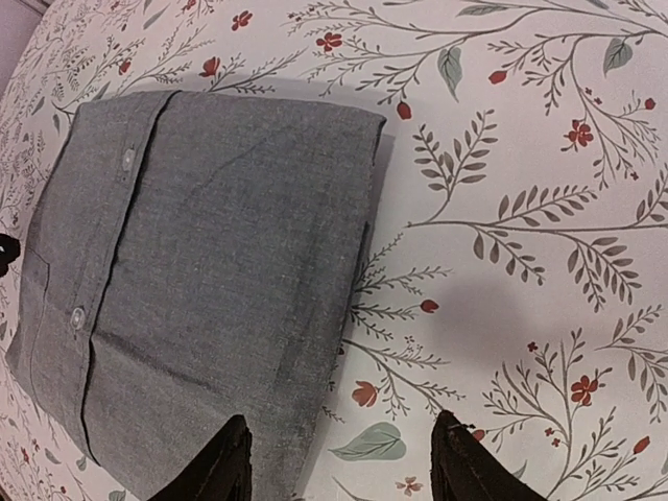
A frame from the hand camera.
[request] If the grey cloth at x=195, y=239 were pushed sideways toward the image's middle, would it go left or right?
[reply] Right.
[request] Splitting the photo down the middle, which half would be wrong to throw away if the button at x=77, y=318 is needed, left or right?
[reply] Left.
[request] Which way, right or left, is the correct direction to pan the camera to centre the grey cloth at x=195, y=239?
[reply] Left.
